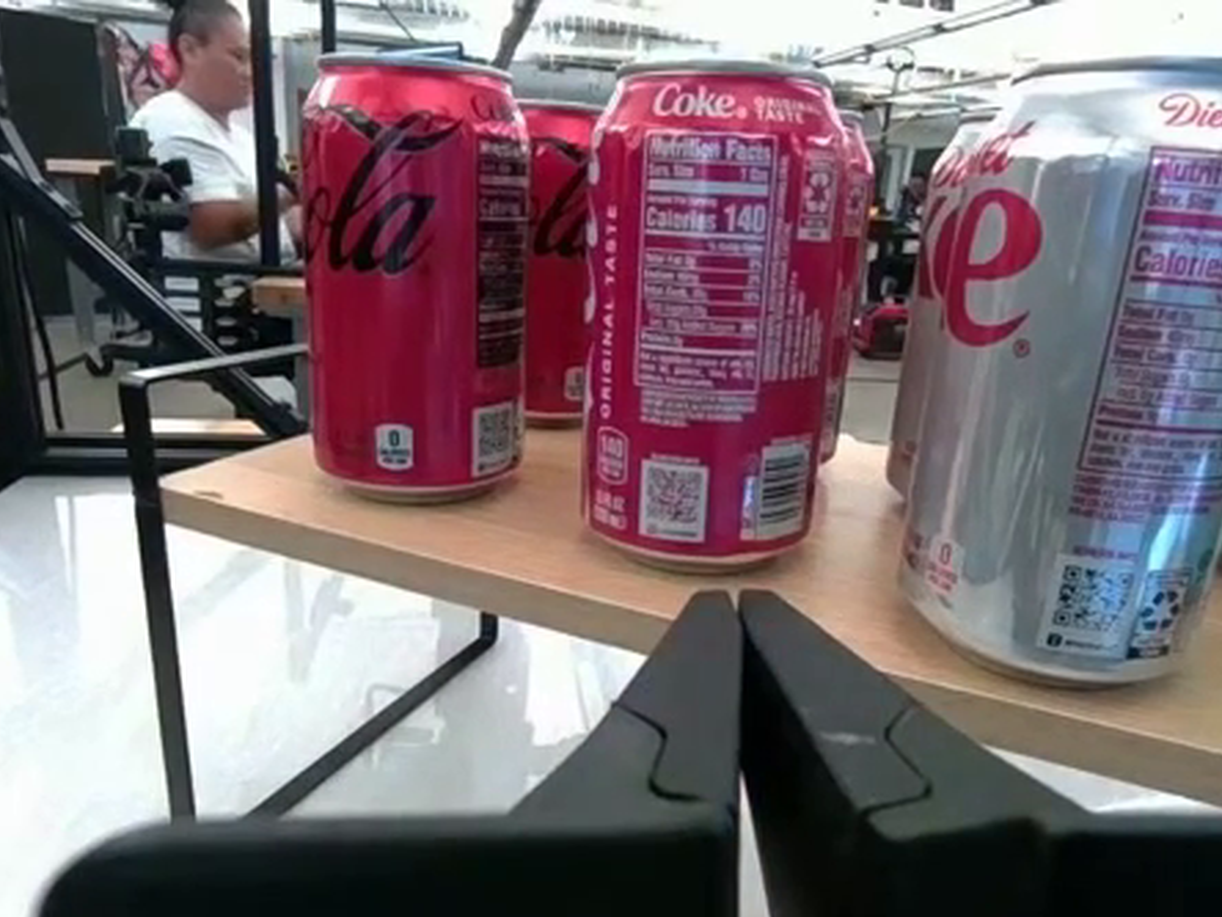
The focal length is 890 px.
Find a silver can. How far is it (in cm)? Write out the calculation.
Pixel: (1140, 180)
Endpoints: (1018, 672), (1171, 60)
Size in pixels = sqrt((1171 - 1018)^2 + (672 - 60)^2) = 631 px
Physical size: about 11.7 cm
Distance = focal length * physical size / size in pixels = 890 * 11.7 / 631 = 16.5 cm
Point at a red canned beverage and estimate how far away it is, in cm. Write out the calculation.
Pixel: (414, 183)
Endpoints: (415, 59), (415, 499)
Size in pixels = 499 - 59 = 440 px
Physical size: about 12.0 cm
Distance = focal length * physical size / size in pixels = 890 * 12.0 / 440 = 24.3 cm
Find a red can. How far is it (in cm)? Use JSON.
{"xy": [560, 122], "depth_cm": 32.6}
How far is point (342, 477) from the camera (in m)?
0.266
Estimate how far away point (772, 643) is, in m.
0.092
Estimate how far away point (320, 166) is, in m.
0.239
